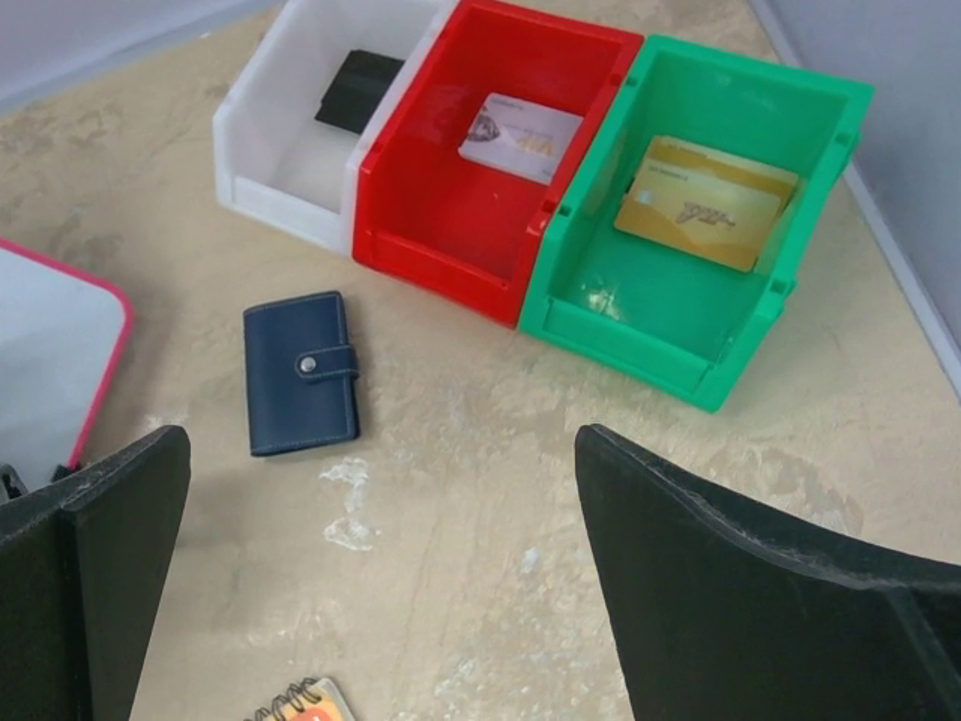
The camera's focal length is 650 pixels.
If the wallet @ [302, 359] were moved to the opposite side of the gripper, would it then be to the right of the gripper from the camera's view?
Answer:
yes
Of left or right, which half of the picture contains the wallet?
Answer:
left
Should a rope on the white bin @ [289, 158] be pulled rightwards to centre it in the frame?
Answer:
yes
